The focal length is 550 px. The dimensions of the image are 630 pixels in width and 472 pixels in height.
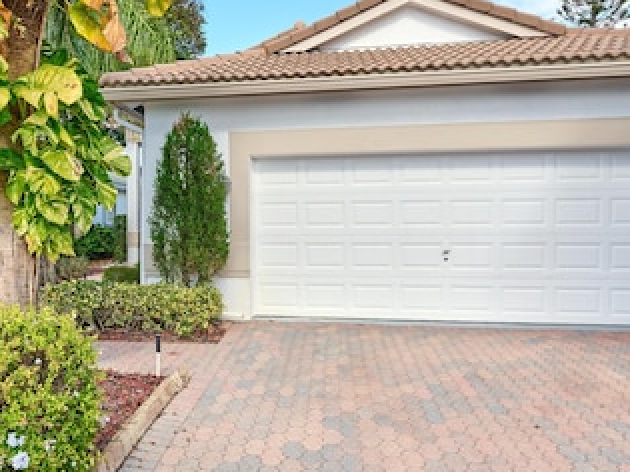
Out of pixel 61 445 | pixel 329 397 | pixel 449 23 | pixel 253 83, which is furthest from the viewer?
pixel 449 23

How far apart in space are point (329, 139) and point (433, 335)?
320cm

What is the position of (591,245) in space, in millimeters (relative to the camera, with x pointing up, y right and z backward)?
(-110, 3886, -8154)

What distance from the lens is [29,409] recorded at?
8.51 ft

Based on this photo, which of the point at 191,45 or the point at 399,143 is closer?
the point at 399,143

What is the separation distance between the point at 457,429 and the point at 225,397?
2.14m

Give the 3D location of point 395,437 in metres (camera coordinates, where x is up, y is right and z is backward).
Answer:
(-1.60, 0.62, -4.55)

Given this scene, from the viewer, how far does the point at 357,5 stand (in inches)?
393

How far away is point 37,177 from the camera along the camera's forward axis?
4.02 metres

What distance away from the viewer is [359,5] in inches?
393

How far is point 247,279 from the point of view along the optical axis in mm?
8594

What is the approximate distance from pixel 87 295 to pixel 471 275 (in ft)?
18.2

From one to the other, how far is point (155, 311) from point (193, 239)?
1.31 metres

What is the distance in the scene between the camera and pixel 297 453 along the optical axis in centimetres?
425

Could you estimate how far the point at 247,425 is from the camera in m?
4.73

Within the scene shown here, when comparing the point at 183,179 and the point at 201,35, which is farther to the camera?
the point at 201,35

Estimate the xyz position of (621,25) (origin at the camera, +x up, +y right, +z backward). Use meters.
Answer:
(9.18, 13.12, -24.52)

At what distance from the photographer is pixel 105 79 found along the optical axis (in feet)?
26.7

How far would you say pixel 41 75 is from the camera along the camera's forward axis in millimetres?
3949

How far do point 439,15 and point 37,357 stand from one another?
9.16 m

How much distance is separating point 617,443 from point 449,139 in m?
4.70

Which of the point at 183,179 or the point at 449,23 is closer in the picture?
the point at 183,179

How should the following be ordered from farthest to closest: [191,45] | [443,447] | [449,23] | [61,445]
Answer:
[191,45] → [449,23] → [443,447] → [61,445]
